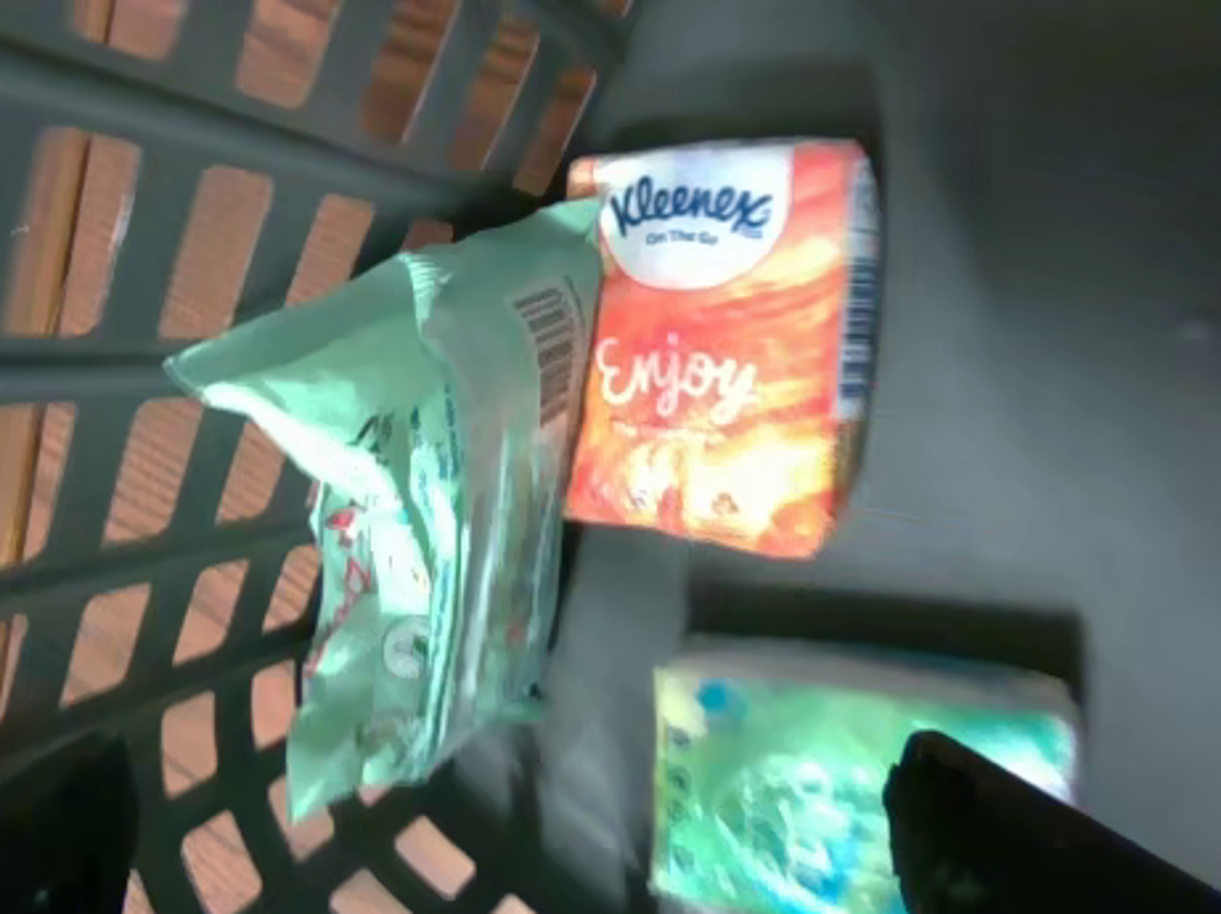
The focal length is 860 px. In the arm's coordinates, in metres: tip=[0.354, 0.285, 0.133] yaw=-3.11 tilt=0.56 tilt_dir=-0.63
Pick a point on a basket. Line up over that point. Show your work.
Basket: pixel (1161, 398)
Spot straight below the gripper: (718, 579)
Offset right in the picture ≈ 0.077 m
Offset up in the picture ≈ 0.043 m
Picture right, in the arm's axes = (cos(yaw), sin(yaw)) = (cos(-3.11), sin(-3.11)) = (-1.000, -0.032)
Picture up, in the arm's axes = (-sin(yaw), cos(yaw)) = (0.032, -1.000)
Move = offset right × picture right + offset up × picture up = 0.077 × (-1.000, -0.032) + 0.043 × (0.032, -1.000) = (-0.076, -0.045) m
Goal = tip + move = (0.354, 0.285) + (-0.076, -0.045) = (0.278, 0.240) m
Length of the move = √((-0.076)² + (-0.045)²) = 0.088 m
Lined up to begin with (within 0.02 m)? 0.088 ≥ 0.02, so no
